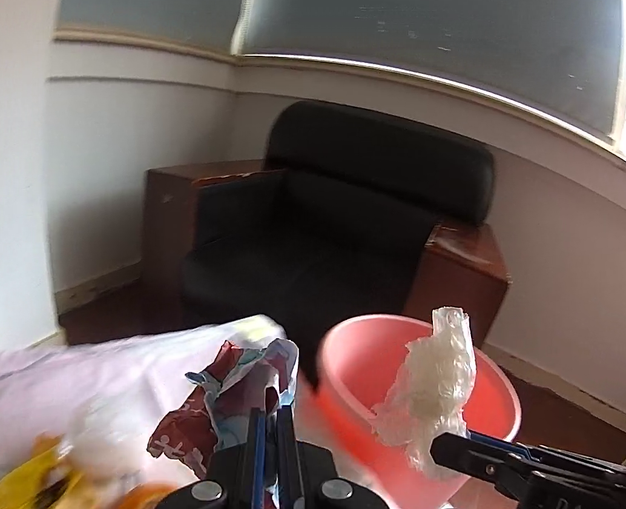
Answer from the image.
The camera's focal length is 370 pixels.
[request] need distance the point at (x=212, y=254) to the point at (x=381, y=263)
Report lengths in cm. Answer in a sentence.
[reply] The 3D distance between the point at (x=212, y=254) and the point at (x=381, y=263) comes to 52.1cm.
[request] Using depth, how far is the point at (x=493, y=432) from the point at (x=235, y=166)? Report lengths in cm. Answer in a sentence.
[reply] The segment joining the point at (x=493, y=432) and the point at (x=235, y=166) has a length of 101.6cm.
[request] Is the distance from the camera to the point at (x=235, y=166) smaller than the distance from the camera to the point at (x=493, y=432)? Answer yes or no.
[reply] no
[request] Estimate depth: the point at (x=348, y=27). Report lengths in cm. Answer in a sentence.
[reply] By my estimate, the point at (x=348, y=27) is 131.5cm from the camera.
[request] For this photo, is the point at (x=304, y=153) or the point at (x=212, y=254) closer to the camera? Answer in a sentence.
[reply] Comparing the point at (x=304, y=153) with the point at (x=212, y=254), the nearer to the camera is the point at (x=212, y=254).
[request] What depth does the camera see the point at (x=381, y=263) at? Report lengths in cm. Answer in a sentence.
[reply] The picture puts the point at (x=381, y=263) at a depth of 116.1cm.
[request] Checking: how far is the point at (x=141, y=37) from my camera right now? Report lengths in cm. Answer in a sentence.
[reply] The point at (x=141, y=37) appears at a camera distance of 102.1cm.
